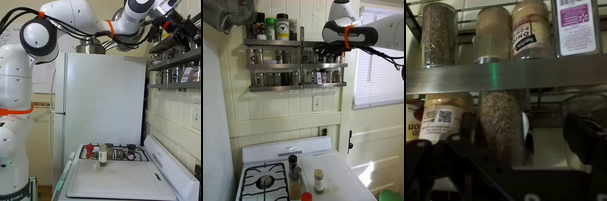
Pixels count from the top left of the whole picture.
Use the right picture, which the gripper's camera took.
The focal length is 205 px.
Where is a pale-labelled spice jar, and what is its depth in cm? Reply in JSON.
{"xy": [441, 120], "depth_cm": 15.7}
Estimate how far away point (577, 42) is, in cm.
19.5
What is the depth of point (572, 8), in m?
0.201
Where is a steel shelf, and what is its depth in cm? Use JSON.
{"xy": [505, 79], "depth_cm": 15.0}
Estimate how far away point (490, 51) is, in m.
0.219
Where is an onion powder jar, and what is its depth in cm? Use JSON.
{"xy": [532, 30], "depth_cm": 21.4}
